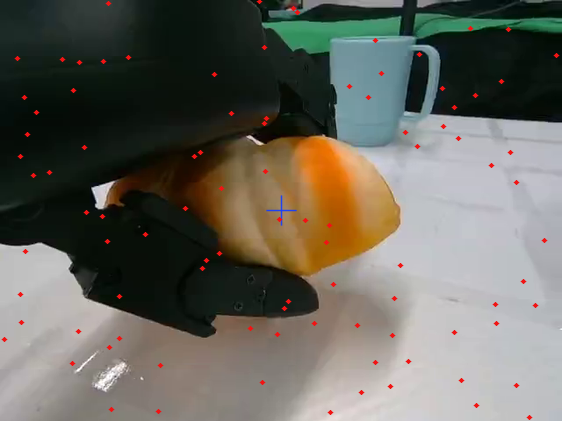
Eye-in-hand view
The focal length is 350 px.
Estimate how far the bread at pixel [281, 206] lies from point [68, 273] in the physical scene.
The segment joining point [68, 273] and the bread at pixel [281, 206] has a length of 140 mm.
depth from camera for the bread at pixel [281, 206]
Along the camera's viewing axis, the bread at pixel [281, 206] is 110 mm out.
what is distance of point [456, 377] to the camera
The range from the camera to point [456, 377] is 124 mm.
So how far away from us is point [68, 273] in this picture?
Relative to the camera, point [68, 273] sits at a depth of 183 mm.
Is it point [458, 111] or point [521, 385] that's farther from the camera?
As for point [458, 111] and point [521, 385], the farther away is point [458, 111].
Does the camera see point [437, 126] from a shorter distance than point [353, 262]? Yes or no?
No.
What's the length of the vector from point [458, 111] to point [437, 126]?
Point [458, 111] and point [437, 126] sit about 244 mm from each other.
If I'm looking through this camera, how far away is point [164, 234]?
From the look of it, point [164, 234] is 86 mm from the camera.
